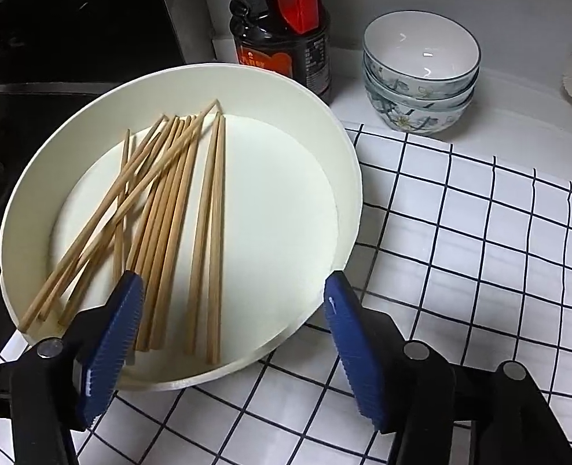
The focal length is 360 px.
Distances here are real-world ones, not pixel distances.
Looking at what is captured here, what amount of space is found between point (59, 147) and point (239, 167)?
17.9 centimetres

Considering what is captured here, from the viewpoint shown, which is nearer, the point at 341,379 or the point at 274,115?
the point at 341,379

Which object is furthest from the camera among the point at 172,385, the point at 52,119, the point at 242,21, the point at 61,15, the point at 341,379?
the point at 52,119

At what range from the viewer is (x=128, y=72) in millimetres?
406

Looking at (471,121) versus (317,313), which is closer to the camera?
(317,313)

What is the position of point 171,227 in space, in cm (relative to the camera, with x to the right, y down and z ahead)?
(-9.2, -0.3, 27.8)

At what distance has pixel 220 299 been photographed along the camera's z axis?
0.251 m

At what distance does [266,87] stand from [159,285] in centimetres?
19.4

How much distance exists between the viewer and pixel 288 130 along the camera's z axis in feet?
1.054

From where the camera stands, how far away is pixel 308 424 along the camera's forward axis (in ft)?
0.734

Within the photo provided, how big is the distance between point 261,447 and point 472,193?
0.271m

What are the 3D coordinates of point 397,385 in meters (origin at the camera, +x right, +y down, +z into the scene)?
(0.027, 0.036, 0.076)

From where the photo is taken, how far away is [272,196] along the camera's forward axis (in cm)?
29.5

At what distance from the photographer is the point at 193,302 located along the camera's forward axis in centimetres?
25.0

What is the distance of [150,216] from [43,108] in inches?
14.29

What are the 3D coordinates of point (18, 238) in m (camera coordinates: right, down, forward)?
(-0.226, 0.011, 0.242)

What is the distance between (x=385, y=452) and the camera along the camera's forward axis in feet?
0.687

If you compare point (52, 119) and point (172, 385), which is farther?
point (52, 119)

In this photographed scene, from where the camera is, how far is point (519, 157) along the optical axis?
33.0 cm

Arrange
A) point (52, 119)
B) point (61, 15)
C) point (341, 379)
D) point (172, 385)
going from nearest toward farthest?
1. point (172, 385)
2. point (341, 379)
3. point (61, 15)
4. point (52, 119)

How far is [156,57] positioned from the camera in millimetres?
373

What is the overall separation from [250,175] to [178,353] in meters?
0.161

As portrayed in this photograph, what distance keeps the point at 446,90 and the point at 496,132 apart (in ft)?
0.435
